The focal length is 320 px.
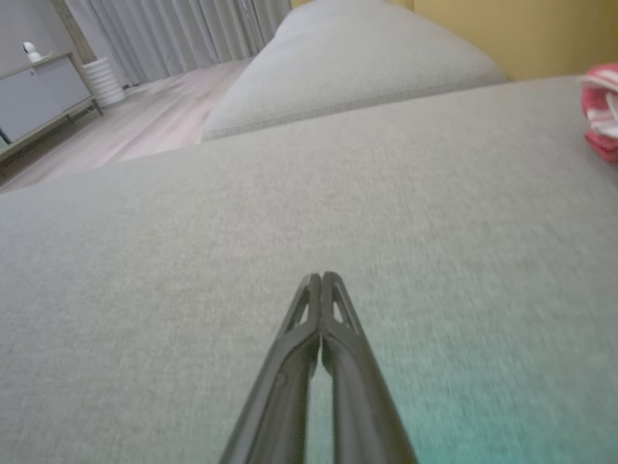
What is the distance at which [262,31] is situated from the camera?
3210 millimetres

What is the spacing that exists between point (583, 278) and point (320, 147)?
211 mm

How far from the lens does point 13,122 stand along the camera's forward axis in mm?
1968

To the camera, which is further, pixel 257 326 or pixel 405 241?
pixel 405 241

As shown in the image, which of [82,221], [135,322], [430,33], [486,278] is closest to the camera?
[486,278]

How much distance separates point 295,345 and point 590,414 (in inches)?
4.26

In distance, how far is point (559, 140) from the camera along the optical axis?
0.721 ft

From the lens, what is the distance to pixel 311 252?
0.18 meters

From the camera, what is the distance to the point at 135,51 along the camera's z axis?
338.3 centimetres

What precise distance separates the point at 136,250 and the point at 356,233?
151 mm

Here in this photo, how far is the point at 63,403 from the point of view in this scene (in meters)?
0.15

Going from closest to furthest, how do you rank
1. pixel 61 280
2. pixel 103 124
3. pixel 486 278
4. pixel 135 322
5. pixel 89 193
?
pixel 486 278
pixel 135 322
pixel 61 280
pixel 89 193
pixel 103 124

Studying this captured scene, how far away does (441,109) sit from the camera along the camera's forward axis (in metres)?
0.31

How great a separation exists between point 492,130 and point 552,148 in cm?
4.8

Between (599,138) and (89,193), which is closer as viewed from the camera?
(599,138)

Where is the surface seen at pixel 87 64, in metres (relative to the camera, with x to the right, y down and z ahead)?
(-1.863, -1.413, 2.774)

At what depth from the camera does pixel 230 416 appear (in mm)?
124

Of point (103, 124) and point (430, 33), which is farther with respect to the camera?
point (103, 124)

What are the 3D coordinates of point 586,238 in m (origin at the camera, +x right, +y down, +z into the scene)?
(0.136, 0.003, 0.148)

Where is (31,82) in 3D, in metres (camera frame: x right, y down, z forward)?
(-1.805, -0.974, 2.112)

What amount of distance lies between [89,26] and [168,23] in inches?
28.39

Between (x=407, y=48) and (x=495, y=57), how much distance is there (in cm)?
17.7

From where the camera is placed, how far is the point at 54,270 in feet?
0.75
